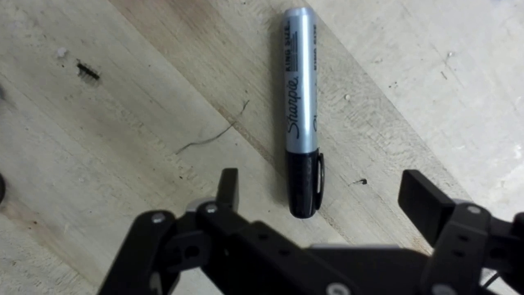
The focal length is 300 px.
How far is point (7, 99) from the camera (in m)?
0.21
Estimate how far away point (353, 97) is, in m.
0.21
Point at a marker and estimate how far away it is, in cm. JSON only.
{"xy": [304, 158], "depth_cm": 19.9}
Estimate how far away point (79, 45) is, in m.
0.20
